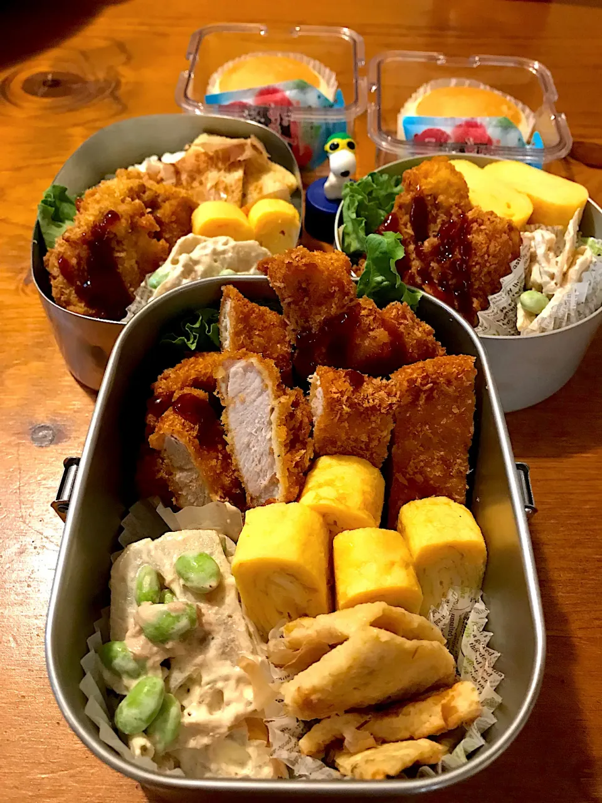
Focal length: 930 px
1. To pick up the breaded pork cutlet at column 431, row 431, how wide is it across?
2.2 centimeters.
2. Give the true size of the cupcake in paper cup at column 280, row 99 along its longest axis.
6.3 centimeters.
3. Quick question, how long is the clear plastic container at column 480, row 70?
9.5 centimeters.
4. What distance is the clear plastic container at column 480, row 70 from the camera at?
46.1 centimeters.
